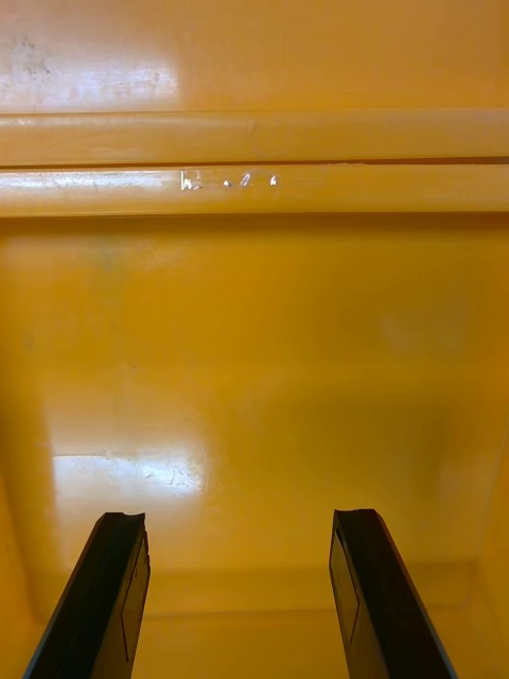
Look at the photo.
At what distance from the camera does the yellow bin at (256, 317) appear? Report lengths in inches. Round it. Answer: 9 in
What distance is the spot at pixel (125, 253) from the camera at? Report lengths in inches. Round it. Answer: 8 in
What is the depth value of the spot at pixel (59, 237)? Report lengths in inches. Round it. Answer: 8 in
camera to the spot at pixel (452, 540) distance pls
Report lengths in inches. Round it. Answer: 11 in
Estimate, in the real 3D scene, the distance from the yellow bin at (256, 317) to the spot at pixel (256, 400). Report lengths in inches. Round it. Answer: 2 in
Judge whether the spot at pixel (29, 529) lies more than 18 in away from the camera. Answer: no
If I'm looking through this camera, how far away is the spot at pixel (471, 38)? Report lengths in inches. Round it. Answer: 7 in
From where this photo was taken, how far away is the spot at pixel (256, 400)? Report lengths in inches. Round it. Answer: 9 in
